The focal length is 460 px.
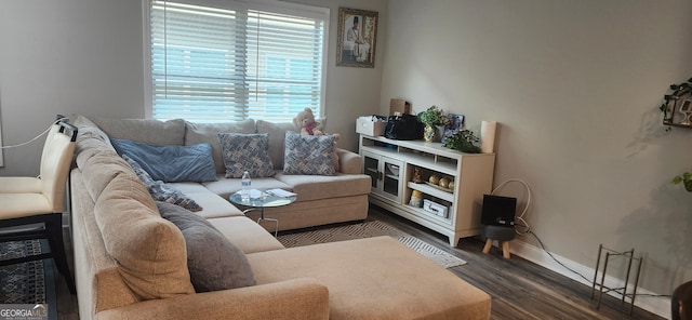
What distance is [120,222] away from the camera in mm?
1351

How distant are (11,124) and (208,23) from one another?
1.76 m

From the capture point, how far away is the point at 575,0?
3205 mm

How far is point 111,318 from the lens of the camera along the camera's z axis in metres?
1.23

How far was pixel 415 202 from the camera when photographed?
4.19m

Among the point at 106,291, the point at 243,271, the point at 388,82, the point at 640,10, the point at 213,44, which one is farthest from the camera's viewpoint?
the point at 388,82

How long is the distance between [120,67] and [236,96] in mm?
1039

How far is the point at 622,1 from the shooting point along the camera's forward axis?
294 centimetres

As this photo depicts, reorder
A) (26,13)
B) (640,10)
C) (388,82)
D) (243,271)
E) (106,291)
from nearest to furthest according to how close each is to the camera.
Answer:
(106,291), (243,271), (640,10), (26,13), (388,82)

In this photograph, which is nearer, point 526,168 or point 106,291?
point 106,291

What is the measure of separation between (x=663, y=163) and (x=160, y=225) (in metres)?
2.88

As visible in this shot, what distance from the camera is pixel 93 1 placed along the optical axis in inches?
143

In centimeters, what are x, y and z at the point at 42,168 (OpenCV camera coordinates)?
(-197, 5, 296)

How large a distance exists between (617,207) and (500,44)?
5.15 feet

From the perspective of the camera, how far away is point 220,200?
10.6 feet

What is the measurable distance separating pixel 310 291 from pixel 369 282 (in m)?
0.55

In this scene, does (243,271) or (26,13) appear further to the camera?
(26,13)

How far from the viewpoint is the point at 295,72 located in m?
4.75

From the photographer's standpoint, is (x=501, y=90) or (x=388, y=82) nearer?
(x=501, y=90)

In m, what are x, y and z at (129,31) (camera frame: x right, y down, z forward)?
(-1.81, -1.07, 3.81)

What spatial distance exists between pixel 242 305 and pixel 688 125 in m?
2.67

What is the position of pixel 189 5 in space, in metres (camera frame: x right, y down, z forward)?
(-1.39, -1.37, 4.05)

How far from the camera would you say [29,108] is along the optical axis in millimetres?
3535
